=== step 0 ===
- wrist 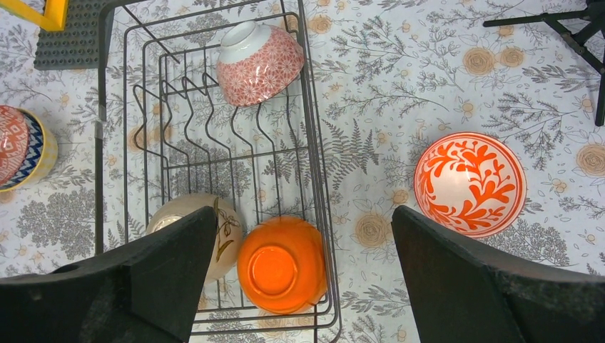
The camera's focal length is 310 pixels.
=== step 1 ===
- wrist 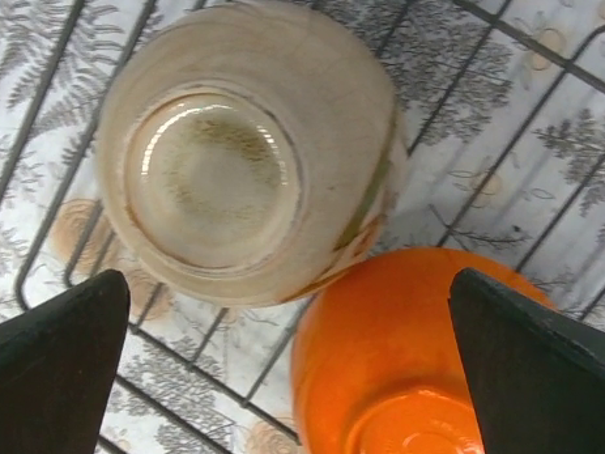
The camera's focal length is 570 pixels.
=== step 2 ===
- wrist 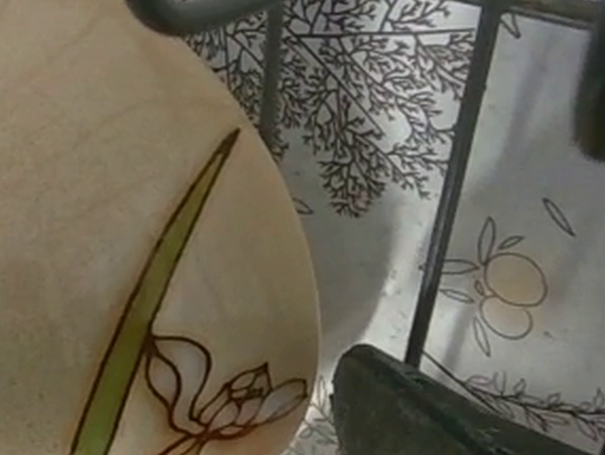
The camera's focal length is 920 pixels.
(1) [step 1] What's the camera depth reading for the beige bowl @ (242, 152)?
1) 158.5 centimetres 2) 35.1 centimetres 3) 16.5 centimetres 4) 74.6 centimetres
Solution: 3
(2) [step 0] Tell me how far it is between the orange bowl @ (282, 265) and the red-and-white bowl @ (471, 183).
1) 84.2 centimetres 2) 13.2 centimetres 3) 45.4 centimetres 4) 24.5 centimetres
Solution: 4
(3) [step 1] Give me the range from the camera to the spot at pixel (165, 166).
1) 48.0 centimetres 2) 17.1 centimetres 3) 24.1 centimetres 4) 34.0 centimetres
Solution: 2
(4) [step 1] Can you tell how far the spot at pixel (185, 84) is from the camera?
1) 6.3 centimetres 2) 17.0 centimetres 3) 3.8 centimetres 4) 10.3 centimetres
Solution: 2
